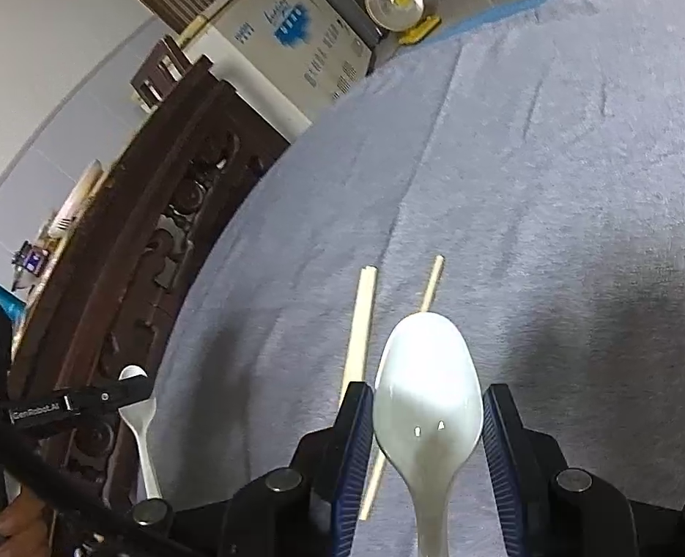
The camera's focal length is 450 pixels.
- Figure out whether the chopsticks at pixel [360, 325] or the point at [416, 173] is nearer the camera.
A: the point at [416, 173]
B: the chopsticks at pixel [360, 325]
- B
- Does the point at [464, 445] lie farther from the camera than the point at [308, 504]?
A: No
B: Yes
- B
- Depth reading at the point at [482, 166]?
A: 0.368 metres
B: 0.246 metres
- A
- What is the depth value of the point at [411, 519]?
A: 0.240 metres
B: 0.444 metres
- A
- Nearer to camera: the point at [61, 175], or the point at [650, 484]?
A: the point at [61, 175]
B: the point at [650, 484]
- B
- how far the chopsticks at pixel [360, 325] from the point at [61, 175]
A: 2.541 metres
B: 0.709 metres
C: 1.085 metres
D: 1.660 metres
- D
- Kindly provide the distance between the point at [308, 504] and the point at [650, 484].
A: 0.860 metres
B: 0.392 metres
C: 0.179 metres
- C
